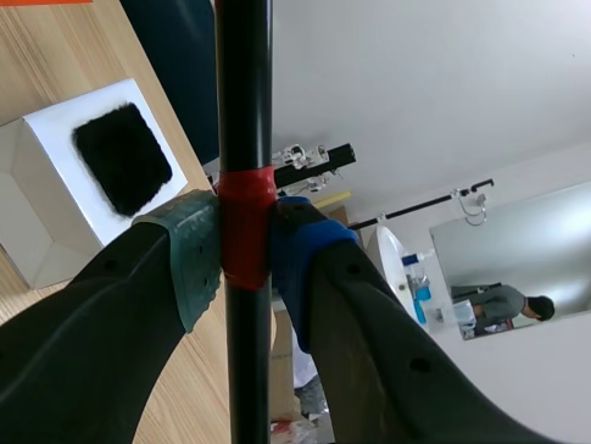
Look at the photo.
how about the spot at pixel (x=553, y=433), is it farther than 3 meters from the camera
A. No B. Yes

A.

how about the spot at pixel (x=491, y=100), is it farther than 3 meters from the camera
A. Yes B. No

B.

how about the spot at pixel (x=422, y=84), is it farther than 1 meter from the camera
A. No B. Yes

B.

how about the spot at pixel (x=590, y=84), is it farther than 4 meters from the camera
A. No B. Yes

A.

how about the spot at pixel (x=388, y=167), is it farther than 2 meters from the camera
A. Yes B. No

A.

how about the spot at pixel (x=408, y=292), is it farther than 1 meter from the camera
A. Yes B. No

A.

